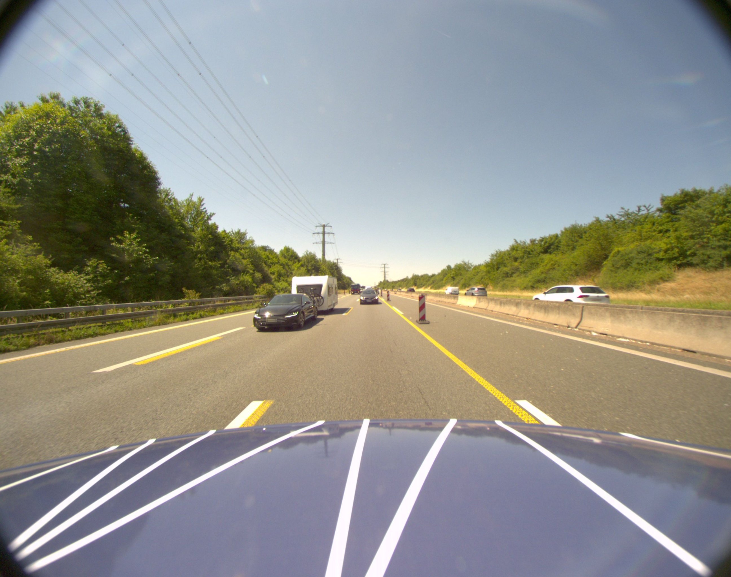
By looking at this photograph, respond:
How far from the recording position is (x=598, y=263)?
35.8 meters

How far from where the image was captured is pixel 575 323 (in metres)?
8.64

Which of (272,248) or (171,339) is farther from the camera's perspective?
(272,248)

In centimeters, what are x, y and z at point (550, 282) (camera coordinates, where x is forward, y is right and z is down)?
(4269, 3057, -153)

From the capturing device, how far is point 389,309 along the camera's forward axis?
63.3ft

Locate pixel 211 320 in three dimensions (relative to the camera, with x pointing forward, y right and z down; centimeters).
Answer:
(1548, -936, 177)

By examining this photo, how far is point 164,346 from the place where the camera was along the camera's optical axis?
327 inches

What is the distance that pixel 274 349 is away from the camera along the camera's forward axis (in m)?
7.45

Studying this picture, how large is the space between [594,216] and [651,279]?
15.7 m

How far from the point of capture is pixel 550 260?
4423cm

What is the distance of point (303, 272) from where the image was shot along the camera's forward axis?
49023 millimetres

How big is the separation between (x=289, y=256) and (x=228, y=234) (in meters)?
33.3

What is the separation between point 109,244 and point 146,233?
16.3 ft

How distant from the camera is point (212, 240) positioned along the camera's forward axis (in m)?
31.7

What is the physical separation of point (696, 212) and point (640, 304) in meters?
28.6

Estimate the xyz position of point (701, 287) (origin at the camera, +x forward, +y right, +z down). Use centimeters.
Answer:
(2286, 2980, -33)

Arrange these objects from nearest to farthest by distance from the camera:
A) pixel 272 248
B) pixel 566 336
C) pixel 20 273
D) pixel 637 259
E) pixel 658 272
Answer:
pixel 566 336 → pixel 20 273 → pixel 658 272 → pixel 637 259 → pixel 272 248

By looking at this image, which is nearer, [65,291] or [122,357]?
[122,357]

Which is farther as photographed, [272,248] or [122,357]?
[272,248]

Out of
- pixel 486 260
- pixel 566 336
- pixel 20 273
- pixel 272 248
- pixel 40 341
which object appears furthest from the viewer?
pixel 486 260

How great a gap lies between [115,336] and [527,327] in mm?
16677

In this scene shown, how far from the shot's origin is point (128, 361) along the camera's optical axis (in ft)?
21.5

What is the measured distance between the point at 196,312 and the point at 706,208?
1835 inches
